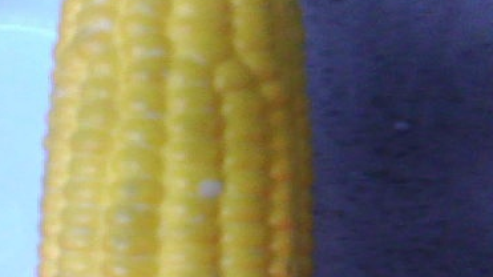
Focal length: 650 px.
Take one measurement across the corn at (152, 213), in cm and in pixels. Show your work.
True size ~ 4.0 cm
Edge pixels: (43, 213), (310, 213)
Apparent size = 310 - 43 = 267 px
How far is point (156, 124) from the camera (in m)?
0.09
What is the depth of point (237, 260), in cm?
8.6
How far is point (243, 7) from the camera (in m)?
0.09
